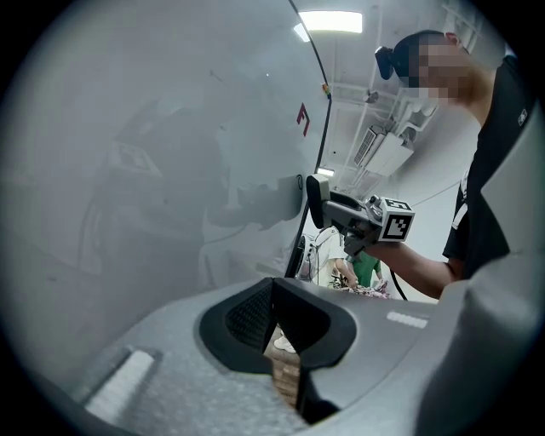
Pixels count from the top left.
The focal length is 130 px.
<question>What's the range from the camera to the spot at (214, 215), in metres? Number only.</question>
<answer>0.114</answer>
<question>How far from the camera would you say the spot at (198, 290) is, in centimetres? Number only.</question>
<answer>11.0</answer>
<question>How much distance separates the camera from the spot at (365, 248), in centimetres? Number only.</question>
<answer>26.7</answer>
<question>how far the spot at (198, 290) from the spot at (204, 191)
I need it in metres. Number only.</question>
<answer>0.100</answer>
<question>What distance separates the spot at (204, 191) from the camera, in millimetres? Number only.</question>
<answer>102</answer>
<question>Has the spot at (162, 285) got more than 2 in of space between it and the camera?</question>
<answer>yes</answer>
